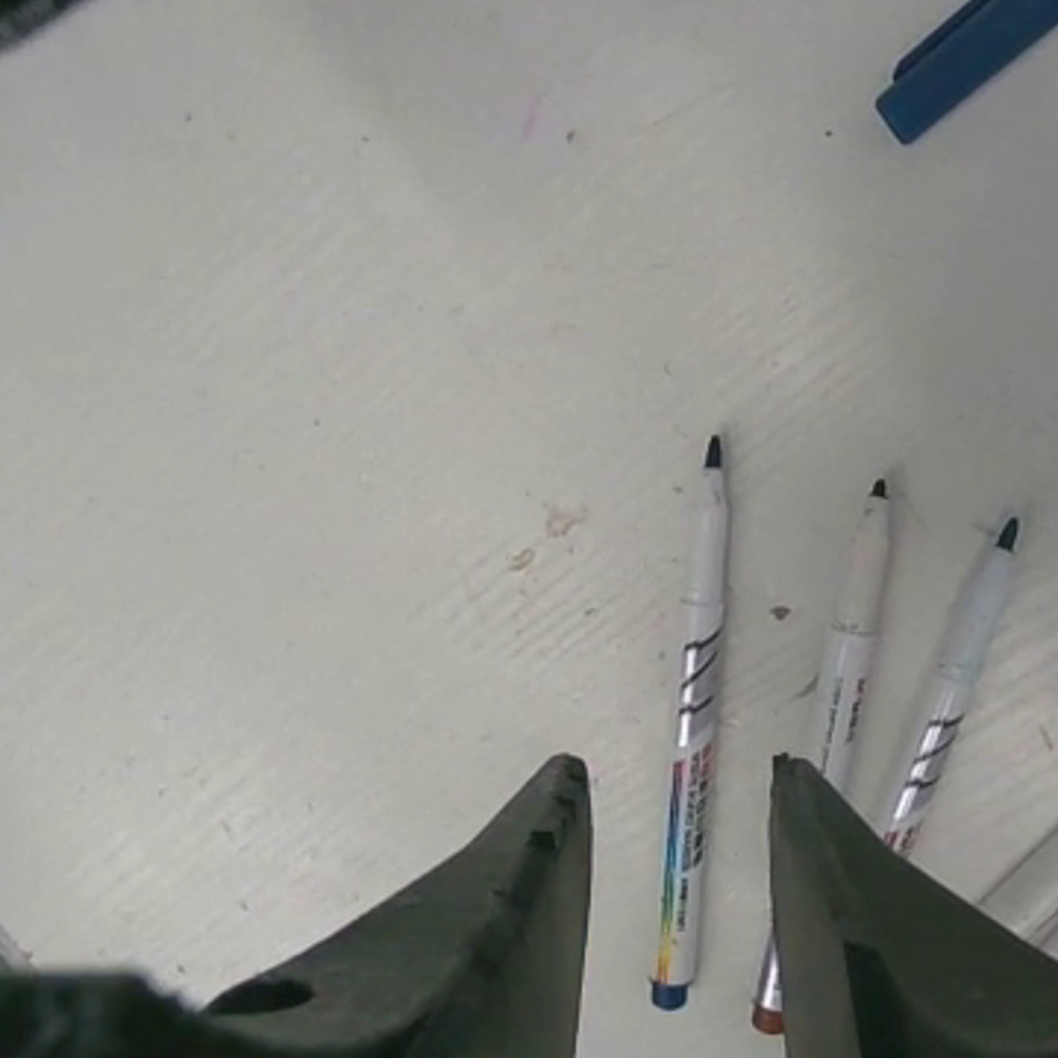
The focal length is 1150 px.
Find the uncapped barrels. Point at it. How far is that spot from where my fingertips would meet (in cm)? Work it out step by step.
Where the fingertips would meet: pixel (681, 782), depth ≈ 14.9 cm
Uncapped barrels: pixel (695, 730), depth ≈ 26.3 cm
Forward = object depth − fingertip depth = 26.3 − 14.9 = 11.4 cm
Right of the fingertips ≈ 0.2 cm
Down from the fingertips ≈ 0.2 cm
Straight-line distance = √(forward² + right² + down²) = √(11.4² + 0.2² + 0.2²) = 11.4 cm
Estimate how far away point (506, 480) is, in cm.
26.0
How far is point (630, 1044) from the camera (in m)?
0.288
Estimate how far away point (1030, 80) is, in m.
0.222
